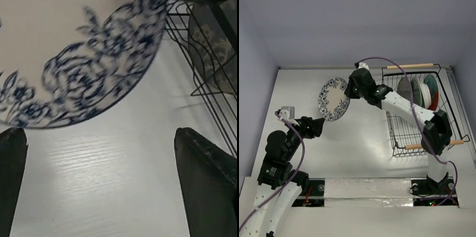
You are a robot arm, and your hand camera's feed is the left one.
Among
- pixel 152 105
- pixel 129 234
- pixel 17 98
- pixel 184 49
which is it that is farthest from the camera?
pixel 184 49

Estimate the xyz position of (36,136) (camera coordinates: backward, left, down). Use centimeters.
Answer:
(-42.8, 9.7, 2.0)

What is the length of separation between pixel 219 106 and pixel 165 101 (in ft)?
0.356

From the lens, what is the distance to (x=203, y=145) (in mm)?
120

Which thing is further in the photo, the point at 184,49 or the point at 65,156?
the point at 184,49

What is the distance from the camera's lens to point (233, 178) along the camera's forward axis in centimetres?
9.1

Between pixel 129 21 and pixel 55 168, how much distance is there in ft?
0.640

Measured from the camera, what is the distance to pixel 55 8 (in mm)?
323

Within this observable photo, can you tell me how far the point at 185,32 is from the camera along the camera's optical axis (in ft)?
2.182

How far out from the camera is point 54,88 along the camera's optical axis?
31.4 centimetres

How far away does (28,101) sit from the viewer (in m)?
0.308

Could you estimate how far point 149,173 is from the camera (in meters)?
0.477

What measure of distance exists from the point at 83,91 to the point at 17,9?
9.7cm

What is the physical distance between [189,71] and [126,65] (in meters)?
0.318

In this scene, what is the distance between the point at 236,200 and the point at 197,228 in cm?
4.0

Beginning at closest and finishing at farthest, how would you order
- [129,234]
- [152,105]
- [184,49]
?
[129,234]
[152,105]
[184,49]

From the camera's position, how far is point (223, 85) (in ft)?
1.982

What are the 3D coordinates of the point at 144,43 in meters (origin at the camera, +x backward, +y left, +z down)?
(-0.318, -0.023, -0.066)

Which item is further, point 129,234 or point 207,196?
point 129,234

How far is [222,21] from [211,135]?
174 mm

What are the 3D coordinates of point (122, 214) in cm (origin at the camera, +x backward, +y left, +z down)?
(-43.2, -0.4, 11.2)

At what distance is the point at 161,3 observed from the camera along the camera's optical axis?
310mm

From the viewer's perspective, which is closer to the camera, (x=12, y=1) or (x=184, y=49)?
(x=12, y=1)
